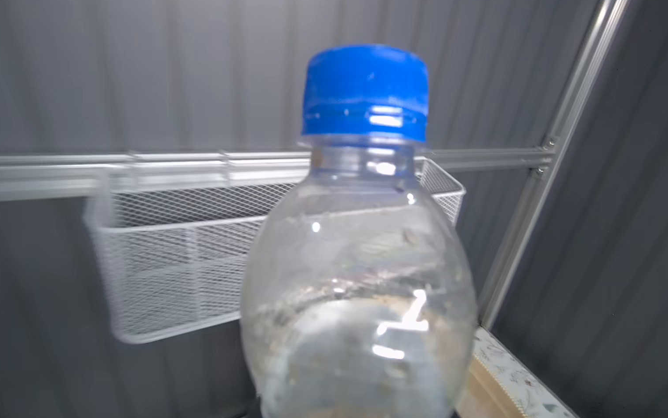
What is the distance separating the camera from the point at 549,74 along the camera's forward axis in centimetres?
53.8

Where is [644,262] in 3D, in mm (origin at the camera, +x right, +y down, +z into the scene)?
(570, 91, 511)

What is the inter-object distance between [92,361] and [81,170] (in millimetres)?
247

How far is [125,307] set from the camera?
24.9 centimetres

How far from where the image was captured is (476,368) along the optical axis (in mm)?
337

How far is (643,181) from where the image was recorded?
50.2 cm

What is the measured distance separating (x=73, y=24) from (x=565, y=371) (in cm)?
98.8

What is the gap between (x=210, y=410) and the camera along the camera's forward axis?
53.0 centimetres

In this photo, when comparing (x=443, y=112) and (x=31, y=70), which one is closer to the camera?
(x=31, y=70)

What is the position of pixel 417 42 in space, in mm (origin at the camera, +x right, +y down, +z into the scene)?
(114, -208, 394)

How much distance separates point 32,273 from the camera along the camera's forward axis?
32.3 centimetres

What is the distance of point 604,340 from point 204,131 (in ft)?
2.679

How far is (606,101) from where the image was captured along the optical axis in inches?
21.24

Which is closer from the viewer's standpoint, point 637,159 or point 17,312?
point 17,312

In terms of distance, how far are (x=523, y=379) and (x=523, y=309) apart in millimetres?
155

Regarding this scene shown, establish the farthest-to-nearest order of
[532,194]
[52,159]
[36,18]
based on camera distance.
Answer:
[532,194]
[52,159]
[36,18]

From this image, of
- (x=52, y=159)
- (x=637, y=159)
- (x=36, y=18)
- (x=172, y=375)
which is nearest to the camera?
(x=36, y=18)

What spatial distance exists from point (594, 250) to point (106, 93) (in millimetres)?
823

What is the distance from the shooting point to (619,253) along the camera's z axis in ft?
1.779

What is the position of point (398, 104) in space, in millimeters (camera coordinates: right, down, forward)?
(16, -23, 70)

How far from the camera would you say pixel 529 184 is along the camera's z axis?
2.174ft

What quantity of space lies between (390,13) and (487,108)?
251 mm
